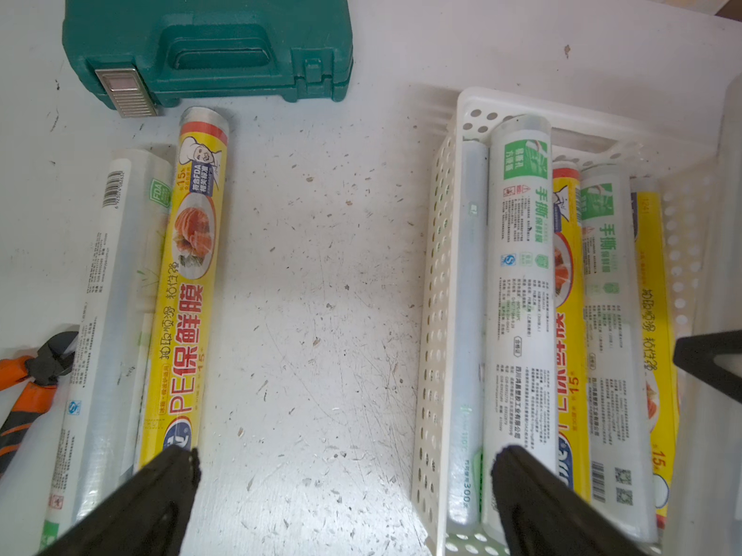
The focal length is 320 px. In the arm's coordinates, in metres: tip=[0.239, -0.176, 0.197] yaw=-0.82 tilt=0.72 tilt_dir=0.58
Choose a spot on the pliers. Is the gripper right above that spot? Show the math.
Pliers: pixel (46, 366)
Where the gripper would land: (313, 397)
Error right in the image ≈ -0.208 m
Error up in the image ≈ 0.025 m
Image right, in the arm's axes = (cos(yaw), sin(yaw)) = (cos(-0.82), sin(-0.82)) = (0.682, -0.731)
Image up, in the arm's axes = (-sin(yaw), cos(yaw)) = (0.731, 0.682)
Move = error right · image right + error up · image up = -0.208 · (0.682, -0.731) + 0.025 · (0.731, 0.682) = (-0.124, 0.169) m
Target = tip + move = (0.239, -0.176) + (-0.124, 0.169) = (0.115, -0.007) m
Length of the move = √((-0.124)² + 0.169²) = 0.210 m
Lined up (within 0.02 m)? 0.210 ≥ 0.02, so no
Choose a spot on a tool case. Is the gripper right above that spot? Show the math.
Tool case: pixel (149, 54)
Where the gripper would land: (313, 397)
Error right in the image ≈ -0.145 m
Error up in the image ≈ 0.262 m
Image right, in the arm's axes = (cos(yaw), sin(yaw)) = (cos(-0.82), sin(-0.82)) = (0.682, -0.731)
Image up, in the arm's axes = (-sin(yaw), cos(yaw)) = (0.731, 0.682)
Move = error right · image right + error up · image up = -0.145 · (0.682, -0.731) + 0.262 · (0.731, 0.682) = (0.093, 0.285) m
Target = tip + move = (0.239, -0.176) + (0.093, 0.285) = (0.332, 0.109) m
Length of the move = √(0.093² + 0.285²) = 0.300 m
Lined up (within 0.02 m)? 0.300 ≥ 0.02, so no
